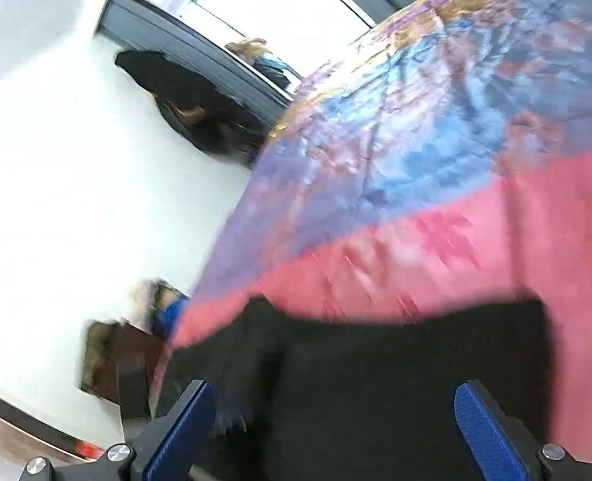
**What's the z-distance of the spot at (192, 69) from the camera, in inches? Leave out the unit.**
114.3

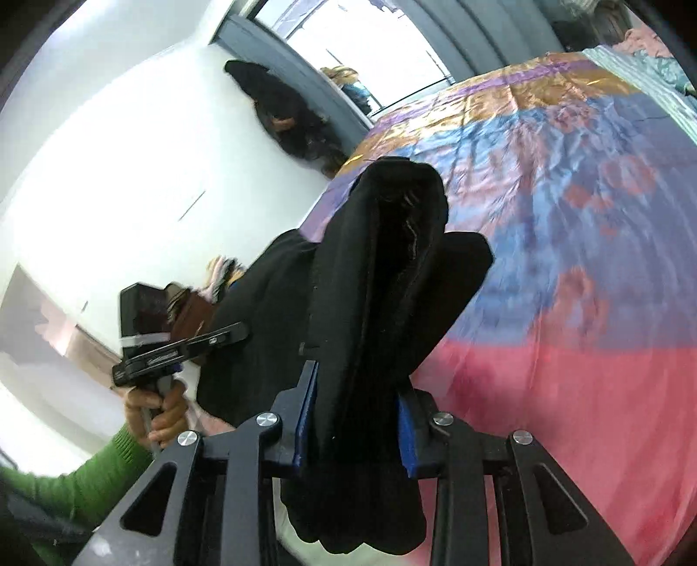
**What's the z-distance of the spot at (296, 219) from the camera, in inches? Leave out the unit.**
106.9

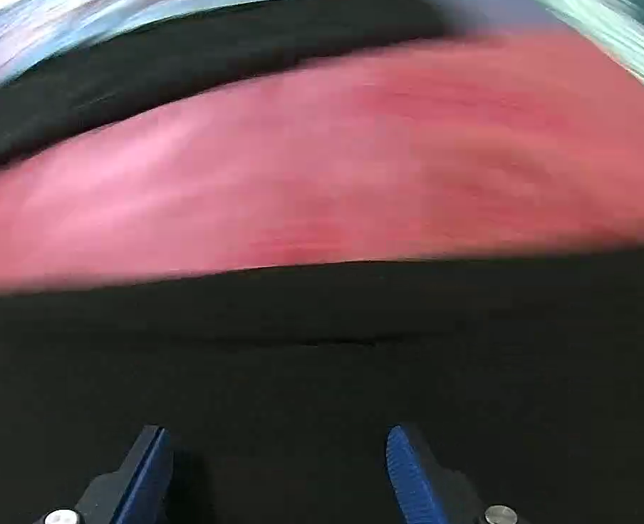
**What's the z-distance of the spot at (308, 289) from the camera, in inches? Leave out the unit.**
6.8

